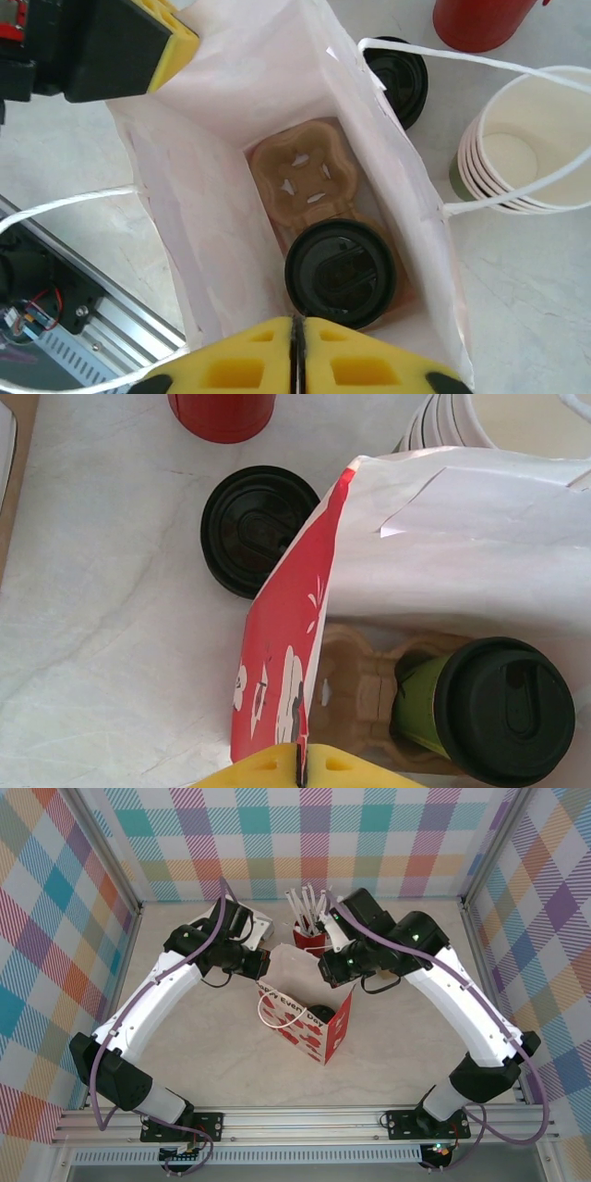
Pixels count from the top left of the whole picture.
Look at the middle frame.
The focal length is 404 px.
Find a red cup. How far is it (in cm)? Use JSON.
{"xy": [223, 399], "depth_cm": 28.6}
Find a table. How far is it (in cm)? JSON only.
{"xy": [101, 665], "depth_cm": 30.4}
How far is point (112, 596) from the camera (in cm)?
31.2
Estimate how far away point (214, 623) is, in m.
0.326
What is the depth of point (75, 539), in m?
0.310
